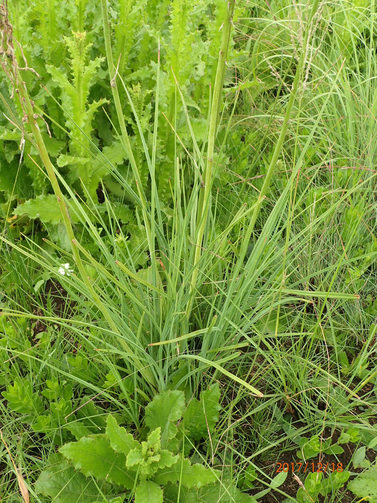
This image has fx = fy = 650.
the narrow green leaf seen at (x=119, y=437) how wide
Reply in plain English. About 3.1 centimeters, judging by the image.
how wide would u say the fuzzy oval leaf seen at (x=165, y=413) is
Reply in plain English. Looks like 5.7 centimeters.
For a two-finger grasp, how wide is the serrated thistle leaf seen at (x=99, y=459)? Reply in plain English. Just about 6.0 centimeters.
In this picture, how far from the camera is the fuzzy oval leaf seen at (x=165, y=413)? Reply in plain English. Close to 102.7 centimeters.
